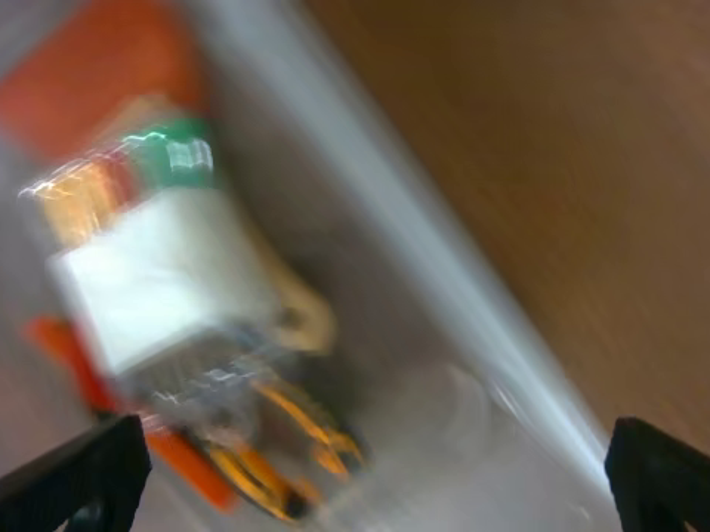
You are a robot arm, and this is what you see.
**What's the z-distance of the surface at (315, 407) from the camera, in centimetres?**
Depth: 23.5 centimetres.

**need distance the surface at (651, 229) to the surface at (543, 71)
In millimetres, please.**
My estimate is 94 millimetres.

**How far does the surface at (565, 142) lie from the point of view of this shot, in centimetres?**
22.9 centimetres from the camera.

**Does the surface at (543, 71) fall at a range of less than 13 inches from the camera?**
yep

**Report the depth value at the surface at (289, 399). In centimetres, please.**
22.2 centimetres, roughly.

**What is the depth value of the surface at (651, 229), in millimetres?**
230 millimetres from the camera.

